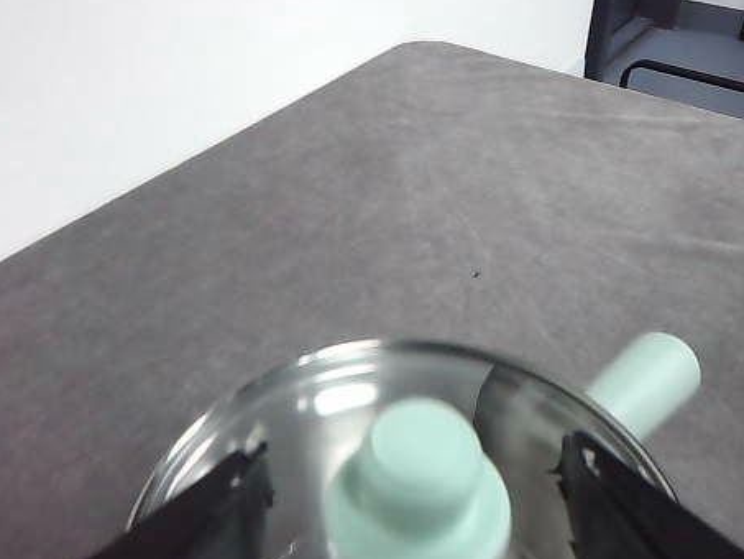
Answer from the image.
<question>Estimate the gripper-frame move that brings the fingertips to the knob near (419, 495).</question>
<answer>It's 0.0 in left, 1.6 in down and 1.8 in forward.</answer>
